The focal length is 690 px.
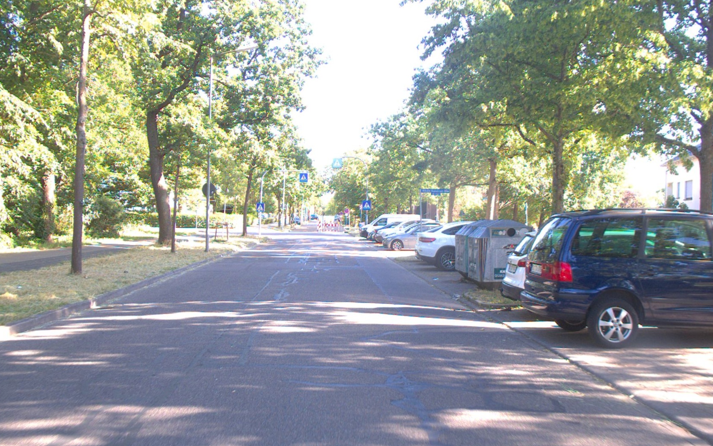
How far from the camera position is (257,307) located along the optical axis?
12.4m

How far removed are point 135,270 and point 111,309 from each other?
21.7 ft

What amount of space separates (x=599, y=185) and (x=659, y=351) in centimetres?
6771

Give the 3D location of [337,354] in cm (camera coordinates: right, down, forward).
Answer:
(-22, 145, 798)

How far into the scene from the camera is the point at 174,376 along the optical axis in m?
6.91

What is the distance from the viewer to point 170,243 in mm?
33570

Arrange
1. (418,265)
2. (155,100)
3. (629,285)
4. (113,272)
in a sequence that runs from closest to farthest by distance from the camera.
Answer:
(629,285), (113,272), (418,265), (155,100)

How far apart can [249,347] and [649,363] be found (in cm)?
469

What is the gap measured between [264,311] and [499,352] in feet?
15.1

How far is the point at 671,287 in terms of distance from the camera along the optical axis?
9051 mm

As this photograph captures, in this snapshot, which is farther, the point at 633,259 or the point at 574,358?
the point at 633,259

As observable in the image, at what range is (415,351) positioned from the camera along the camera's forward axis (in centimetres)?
828

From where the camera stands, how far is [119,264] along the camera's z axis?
66.3 feet

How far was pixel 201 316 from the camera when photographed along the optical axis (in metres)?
11.2

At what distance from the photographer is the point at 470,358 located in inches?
317

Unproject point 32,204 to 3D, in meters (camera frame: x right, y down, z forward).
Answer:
(-13.61, -0.74, 28.77)

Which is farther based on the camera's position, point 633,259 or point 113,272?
point 113,272

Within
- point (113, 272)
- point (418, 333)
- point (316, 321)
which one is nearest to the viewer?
point (418, 333)

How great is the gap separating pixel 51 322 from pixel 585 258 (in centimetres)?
826

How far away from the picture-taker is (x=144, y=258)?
2383 cm

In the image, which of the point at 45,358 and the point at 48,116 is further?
the point at 48,116

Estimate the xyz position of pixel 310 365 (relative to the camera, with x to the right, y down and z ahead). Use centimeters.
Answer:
(-48, 144, 730)

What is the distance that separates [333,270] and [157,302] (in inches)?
338
